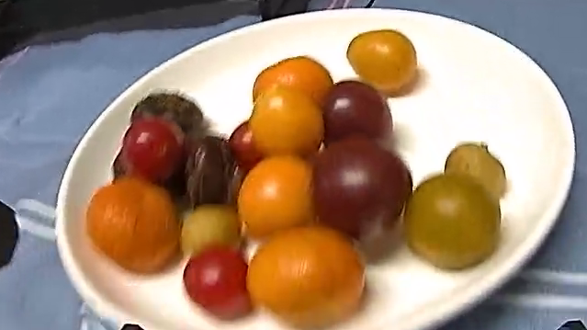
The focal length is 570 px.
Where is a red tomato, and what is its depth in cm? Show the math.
Position in the image: (216, 272)
Edge pixels: (211, 246), (221, 319)
Size in the image = √((221 − 211)² + (319 − 246)²) = 74 px
True size ≈ 2.9 cm
Depth = focal length × true size ÷ size in the image = 570 × 2.9 ÷ 74 = 22.3 cm
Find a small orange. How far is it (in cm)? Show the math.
Position in the image: (283, 119)
Edge pixels: (249, 123), (322, 119)
Size in the image = √((322 − 249)² + (123 − 119)²) = 73 px
True size ≈ 3.5 cm
Depth = focal length × true size ÷ size in the image = 570 × 3.5 ÷ 73 = 27.3 cm
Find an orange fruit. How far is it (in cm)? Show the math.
Position in the image: (308, 276)
Edge pixels: (247, 277), (364, 277)
Size in the image = 364 − 247 = 117 px
True size ≈ 4.3 cm
Depth = focal length × true size ÷ size in the image = 570 × 4.3 ÷ 117 = 20.9 cm
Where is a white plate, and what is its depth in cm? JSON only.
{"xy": [477, 89], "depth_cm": 31.1}
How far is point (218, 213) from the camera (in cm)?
24.2
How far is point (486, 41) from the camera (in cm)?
31.4
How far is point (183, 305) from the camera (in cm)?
23.3
